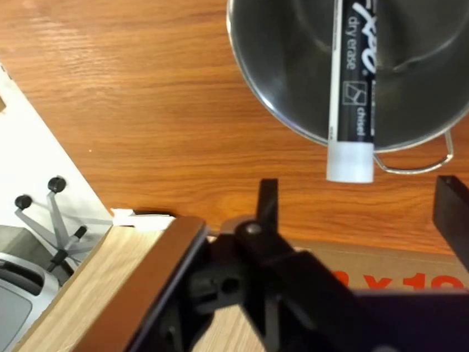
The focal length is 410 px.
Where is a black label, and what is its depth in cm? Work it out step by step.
Position in the image: (359, 34)
Edge pixels: (340, 59), (375, 60)
Size in pixels = sqrt((375 - 340)**2 + (60 - 59)**2) = 35 px
True size ~ 1.4 cm
Distance = focal length * true size / size in pixels = 410 * 1.4 / 35 = 16.4 cm
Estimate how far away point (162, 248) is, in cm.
10.6
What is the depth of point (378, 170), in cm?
27.2
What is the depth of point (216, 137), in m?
0.299
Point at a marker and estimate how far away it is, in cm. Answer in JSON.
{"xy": [351, 112], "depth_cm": 16.2}
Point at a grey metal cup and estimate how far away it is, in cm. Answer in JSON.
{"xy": [440, 9], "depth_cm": 18.9}
